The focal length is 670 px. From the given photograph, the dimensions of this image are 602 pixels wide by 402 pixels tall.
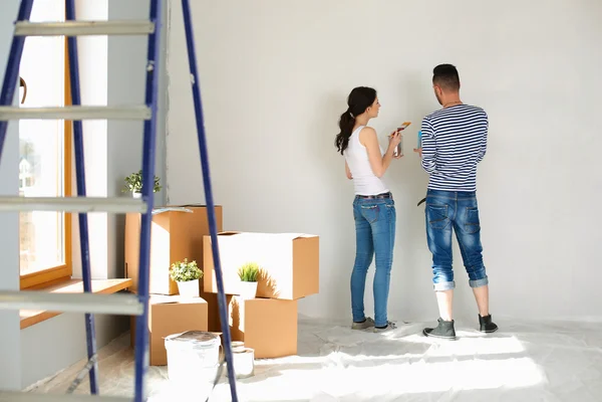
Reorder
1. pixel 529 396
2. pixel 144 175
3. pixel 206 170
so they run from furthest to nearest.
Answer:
1. pixel 529 396
2. pixel 206 170
3. pixel 144 175

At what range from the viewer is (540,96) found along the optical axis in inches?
171

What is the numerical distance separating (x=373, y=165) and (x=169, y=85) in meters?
1.54

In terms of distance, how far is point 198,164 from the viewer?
448 cm

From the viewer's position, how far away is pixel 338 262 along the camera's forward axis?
4469 mm

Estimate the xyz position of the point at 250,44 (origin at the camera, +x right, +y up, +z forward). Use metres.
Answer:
(-0.34, 1.04, 4.48)

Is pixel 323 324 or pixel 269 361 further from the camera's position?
pixel 323 324

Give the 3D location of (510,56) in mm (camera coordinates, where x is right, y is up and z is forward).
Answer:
(1354, 932, 4344)

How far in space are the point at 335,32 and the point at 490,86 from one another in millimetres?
1068

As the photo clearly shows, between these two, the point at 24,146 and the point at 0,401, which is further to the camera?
the point at 24,146

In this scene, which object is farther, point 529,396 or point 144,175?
point 529,396

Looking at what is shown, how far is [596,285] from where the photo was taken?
4336 millimetres

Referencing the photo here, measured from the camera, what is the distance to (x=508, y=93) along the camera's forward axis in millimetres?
4352

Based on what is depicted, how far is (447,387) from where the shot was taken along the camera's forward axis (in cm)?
290

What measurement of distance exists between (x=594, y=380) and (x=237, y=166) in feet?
8.25

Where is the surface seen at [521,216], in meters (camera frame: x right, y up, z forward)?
(1.43, -0.10, 4.37)

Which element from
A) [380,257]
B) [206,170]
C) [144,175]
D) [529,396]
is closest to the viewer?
[144,175]

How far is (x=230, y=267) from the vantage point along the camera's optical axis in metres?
3.50

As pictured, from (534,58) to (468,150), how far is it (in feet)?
3.28

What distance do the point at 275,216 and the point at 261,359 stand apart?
131 centimetres

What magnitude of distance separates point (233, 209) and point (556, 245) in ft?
6.99

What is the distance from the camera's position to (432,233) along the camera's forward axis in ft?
12.7

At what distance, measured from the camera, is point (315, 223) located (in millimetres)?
4477
